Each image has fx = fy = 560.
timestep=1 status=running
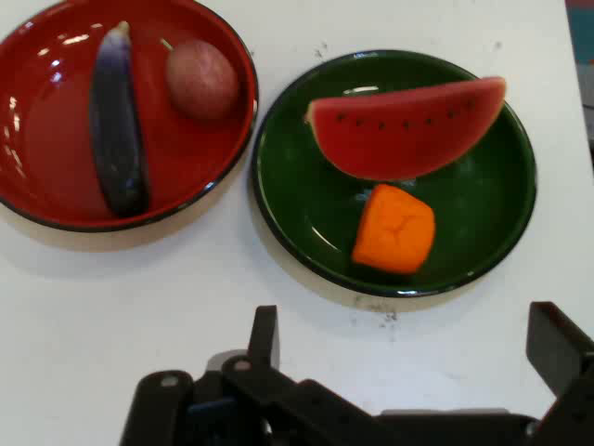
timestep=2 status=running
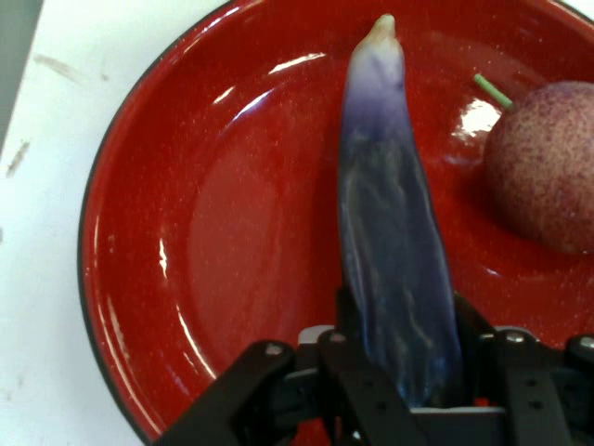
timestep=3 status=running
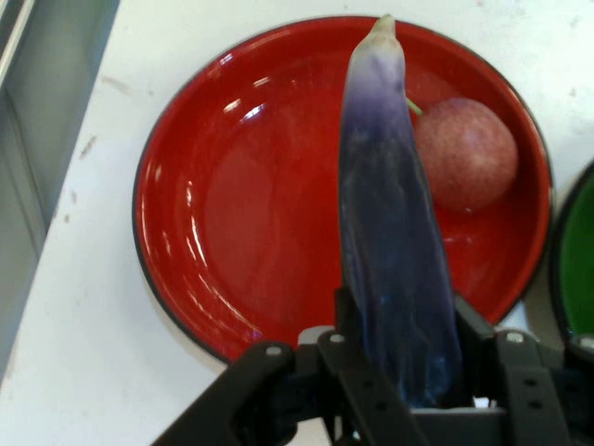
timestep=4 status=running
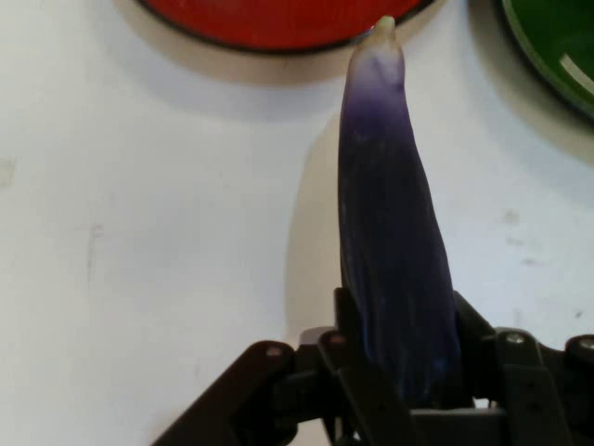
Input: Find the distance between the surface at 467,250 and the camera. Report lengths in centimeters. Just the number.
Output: 30.9
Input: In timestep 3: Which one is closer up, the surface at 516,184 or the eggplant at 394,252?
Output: eggplant at 394,252
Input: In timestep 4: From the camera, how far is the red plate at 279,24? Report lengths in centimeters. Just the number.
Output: 33.7
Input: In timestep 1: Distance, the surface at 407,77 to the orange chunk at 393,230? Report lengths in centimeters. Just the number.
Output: 17.1
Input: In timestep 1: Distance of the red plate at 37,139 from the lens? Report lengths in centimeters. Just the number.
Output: 49.3
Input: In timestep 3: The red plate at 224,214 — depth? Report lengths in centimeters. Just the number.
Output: 36.5
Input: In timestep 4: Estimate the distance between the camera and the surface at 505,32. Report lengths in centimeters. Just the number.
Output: 31.2
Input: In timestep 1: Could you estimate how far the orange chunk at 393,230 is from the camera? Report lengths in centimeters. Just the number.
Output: 39.7
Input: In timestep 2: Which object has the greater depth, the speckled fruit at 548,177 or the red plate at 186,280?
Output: red plate
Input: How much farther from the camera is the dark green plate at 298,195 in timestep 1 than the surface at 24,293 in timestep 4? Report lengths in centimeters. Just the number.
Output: 13.0
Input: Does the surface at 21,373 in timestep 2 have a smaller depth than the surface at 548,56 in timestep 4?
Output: Yes
